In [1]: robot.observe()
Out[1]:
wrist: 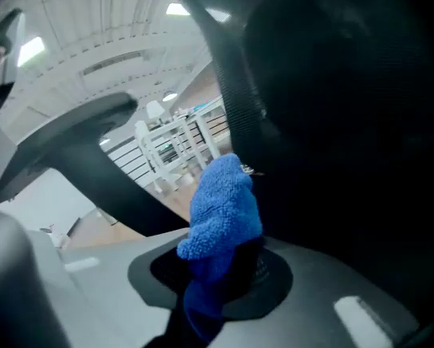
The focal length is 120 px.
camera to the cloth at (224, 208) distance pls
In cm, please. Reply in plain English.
The camera sees the cloth at (224, 208) at a depth of 7.4 cm.
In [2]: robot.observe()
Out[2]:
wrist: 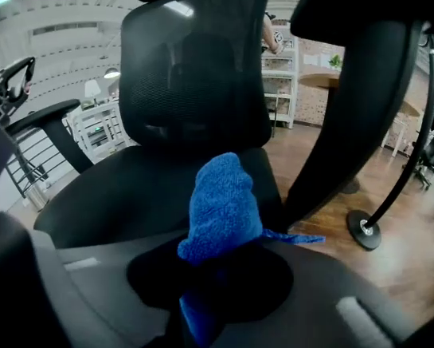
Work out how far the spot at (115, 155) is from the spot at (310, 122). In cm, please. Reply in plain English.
The real-world distance between the spot at (115, 155) and the spot at (310, 122) is approximately 316.3 cm.
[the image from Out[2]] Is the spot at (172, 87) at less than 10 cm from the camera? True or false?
False
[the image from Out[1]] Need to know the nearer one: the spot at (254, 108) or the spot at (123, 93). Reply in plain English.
Comparing the spot at (254, 108) with the spot at (123, 93), the nearer to the camera is the spot at (123, 93).
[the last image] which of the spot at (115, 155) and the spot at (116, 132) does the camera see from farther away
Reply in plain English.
Comparing how far the spot at (115, 155) and the spot at (116, 132) are from the camera, the farther is the spot at (116, 132).
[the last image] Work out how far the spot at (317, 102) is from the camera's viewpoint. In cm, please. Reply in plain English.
Relative to the camera, the spot at (317, 102) sits at a depth of 182.7 cm.
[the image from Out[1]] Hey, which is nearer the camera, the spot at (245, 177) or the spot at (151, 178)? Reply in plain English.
Of the spot at (245, 177) and the spot at (151, 178), the shallower in depth is the spot at (245, 177).
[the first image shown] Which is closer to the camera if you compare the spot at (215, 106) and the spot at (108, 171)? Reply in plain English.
For the spot at (215, 106) versus the spot at (108, 171), closer to the camera is the spot at (108, 171).
